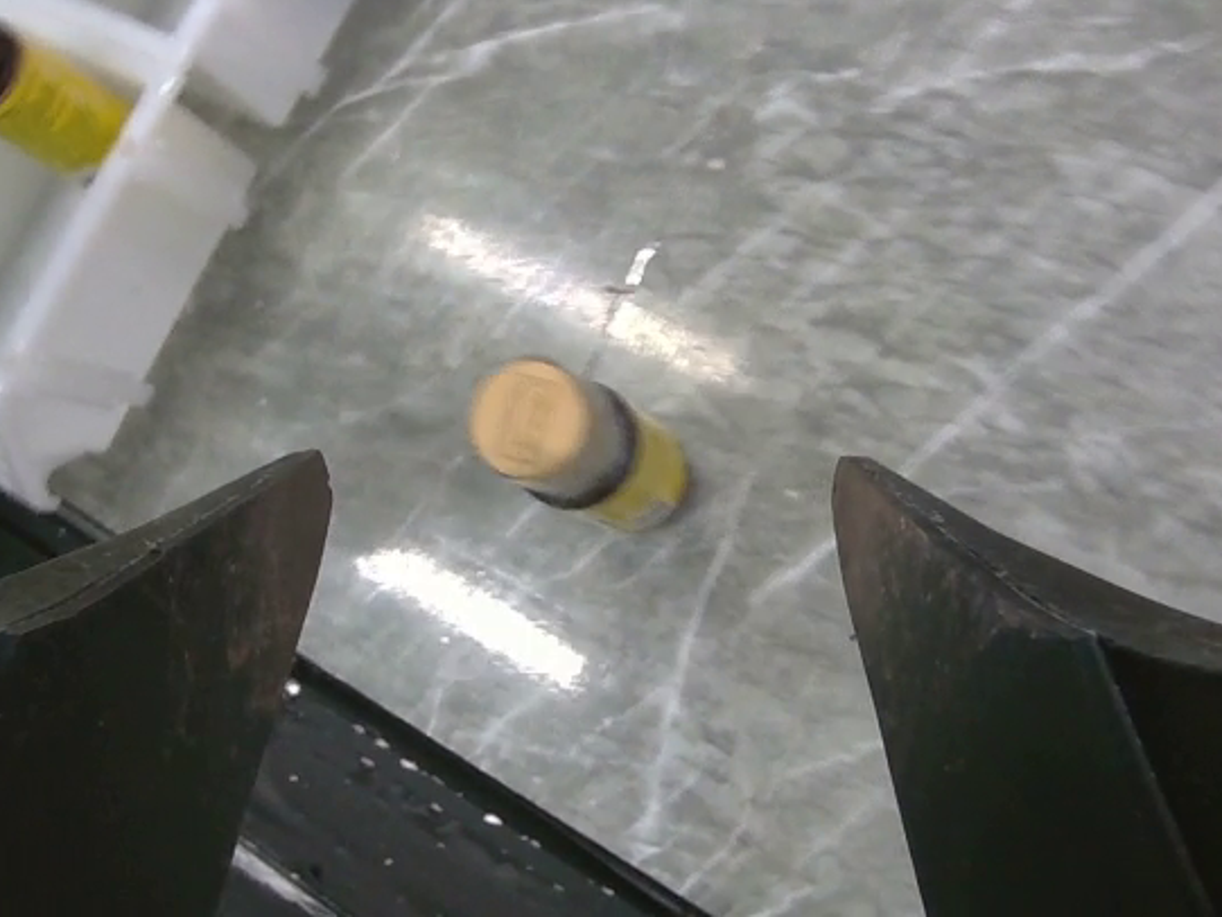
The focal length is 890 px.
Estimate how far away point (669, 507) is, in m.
0.319
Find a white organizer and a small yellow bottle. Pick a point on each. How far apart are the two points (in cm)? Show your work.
White organizer: pixel (39, 387), depth ≈ 33.2 cm
Small yellow bottle: pixel (556, 432), depth ≈ 20.3 cm
Gap in the image plane ≈ 20.3 cm
Depth gap = 33.2 - 20.3 = 12.9 cm
Distance = sqrt(gap in the image plane^2 + depth gap^2) = sqrt(20.3^2 + 12.9^2) = 24.1 cm
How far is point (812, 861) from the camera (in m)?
0.308
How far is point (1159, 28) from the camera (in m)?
0.343
